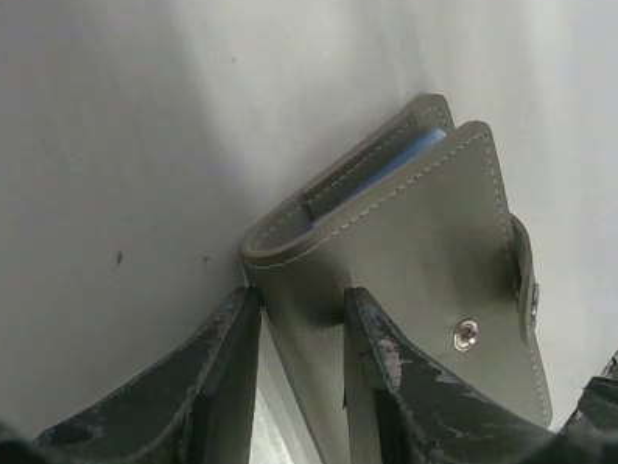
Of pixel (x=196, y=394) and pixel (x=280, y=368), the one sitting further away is pixel (x=280, y=368).
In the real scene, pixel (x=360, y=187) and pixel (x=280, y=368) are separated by 4.8 centimetres, point to point.
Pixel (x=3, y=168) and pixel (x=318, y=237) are 6.3 centimetres apart.
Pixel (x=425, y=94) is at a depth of 18.7 centimetres.
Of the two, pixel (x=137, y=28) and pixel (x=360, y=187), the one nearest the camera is pixel (x=137, y=28).
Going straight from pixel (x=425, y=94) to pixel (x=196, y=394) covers 12.6 centimetres.
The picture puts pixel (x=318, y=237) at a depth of 14.3 centimetres.
